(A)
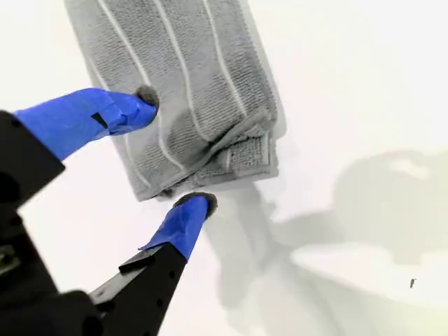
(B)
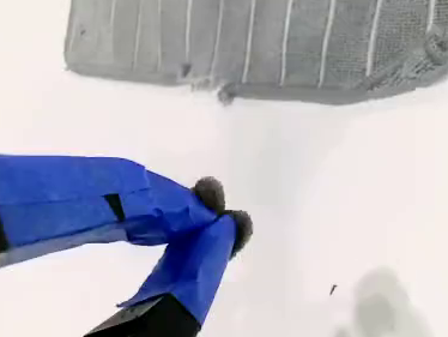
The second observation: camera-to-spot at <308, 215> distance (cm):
25.7
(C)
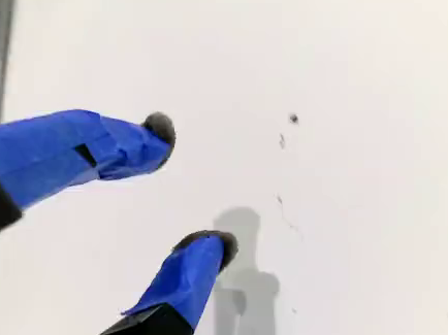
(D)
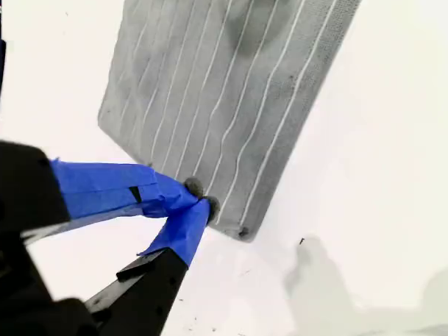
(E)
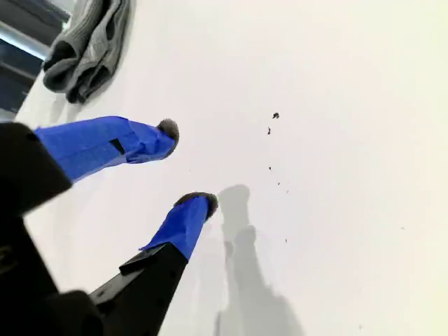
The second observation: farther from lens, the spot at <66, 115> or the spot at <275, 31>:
spot at <66, 115>
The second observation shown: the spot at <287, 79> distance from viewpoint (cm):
26.1
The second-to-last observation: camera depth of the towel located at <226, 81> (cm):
29.3
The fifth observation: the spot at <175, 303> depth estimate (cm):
16.8
